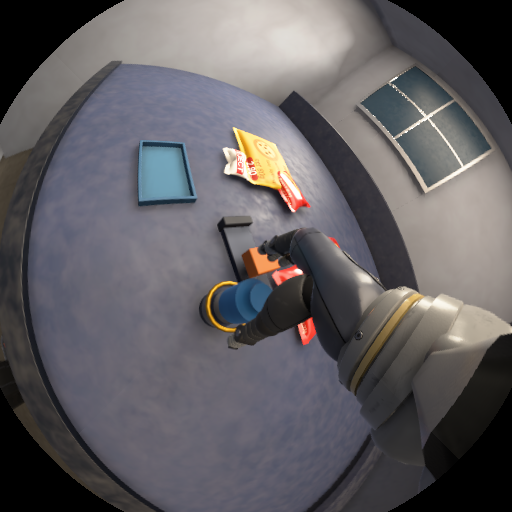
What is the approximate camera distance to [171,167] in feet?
1.168

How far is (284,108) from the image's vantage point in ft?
4.064

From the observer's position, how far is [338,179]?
1082mm

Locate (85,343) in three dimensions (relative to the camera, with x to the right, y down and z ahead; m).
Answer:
(-0.265, 0.136, 0.150)

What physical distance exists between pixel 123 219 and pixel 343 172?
4.234 ft

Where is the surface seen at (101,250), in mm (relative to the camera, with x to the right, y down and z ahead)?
(-267, -10, 216)

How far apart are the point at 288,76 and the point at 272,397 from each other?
233.4 cm

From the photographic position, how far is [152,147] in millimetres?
339

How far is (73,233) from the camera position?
0.185 meters

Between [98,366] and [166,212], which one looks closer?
[98,366]

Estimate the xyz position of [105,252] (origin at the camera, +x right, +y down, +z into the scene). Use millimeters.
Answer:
(-260, -6, 220)

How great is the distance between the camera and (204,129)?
486 mm

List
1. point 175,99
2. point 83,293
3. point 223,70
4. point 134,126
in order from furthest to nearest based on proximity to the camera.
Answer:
point 223,70 → point 175,99 → point 134,126 → point 83,293

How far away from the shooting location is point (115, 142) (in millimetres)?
276

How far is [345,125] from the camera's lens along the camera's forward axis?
4.440 feet

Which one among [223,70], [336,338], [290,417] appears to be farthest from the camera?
[223,70]

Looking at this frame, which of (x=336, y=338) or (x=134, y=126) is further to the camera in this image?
(x=134, y=126)

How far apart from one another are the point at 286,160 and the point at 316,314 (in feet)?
2.698

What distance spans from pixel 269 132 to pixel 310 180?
357mm

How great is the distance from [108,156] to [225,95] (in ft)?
2.972

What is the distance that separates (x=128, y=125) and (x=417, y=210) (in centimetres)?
199.2

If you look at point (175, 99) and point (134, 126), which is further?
point (175, 99)

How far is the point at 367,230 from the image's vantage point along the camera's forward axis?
3.281 ft
